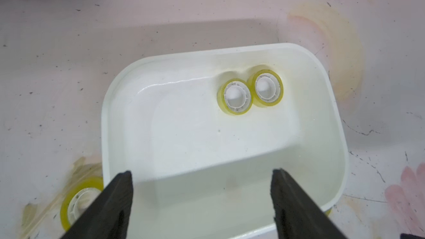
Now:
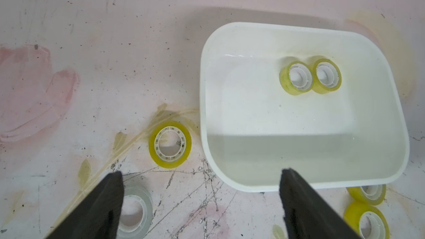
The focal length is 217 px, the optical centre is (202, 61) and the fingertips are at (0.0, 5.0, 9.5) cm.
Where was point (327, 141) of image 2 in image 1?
[273, 157]
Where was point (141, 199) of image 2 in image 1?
out of view
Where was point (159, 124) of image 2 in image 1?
[77, 184]
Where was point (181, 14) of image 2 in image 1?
[94, 43]
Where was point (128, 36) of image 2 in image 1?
[28, 83]
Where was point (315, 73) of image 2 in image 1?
[254, 89]
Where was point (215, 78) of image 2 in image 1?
[140, 115]
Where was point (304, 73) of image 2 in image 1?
[243, 89]
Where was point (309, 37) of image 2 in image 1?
[239, 55]
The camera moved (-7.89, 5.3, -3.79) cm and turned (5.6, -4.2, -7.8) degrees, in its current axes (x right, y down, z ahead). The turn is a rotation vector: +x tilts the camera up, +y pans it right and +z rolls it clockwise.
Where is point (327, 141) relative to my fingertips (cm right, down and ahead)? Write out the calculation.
Match in image 1: (273, 157)
Lens distortion: small
Without the rotation = (273, 157) rotated by (-5.6, 4.2, 7.8) degrees = (279, 197)
Disparity in y = 197 - 141 = 56 px
Pixels from centre = 197 - 61 = 136 px
Depth = (focal length × move down - pixels from centre × move ahead) / disparity = (217 × 5.3 - 136 × (-3.79)) / 56 = (1150.1 - (-515.44)) / 56 = 1665.54 / 56 = 29.7 cm
Right of the camera ≈ 17.3 cm
Down from the camera ≈ 10.2 cm
From the fingertips = (right, down, depth) - fingertips = (17.3, 10.2, 29.7) - (0.0, 5.0, 9.5) = (17.3, 5.2, 20.2) cm
Is that point where the fingertips would close? no
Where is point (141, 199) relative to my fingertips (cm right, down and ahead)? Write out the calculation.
Match in image 1: out of view, so can't triangulate
Depth by eye ≈ 22.4 cm
Right of the camera ≈ -6.3 cm
Down from the camera ≈ 13.3 cm
From the fingertips = (right, down, depth) - fingertips = (-6.3, 13.3, 22.4) - (0.0, 5.0, 9.5) = (-6.3, 8.3, 12.9) cm
Is that point where the fingertips would close? no
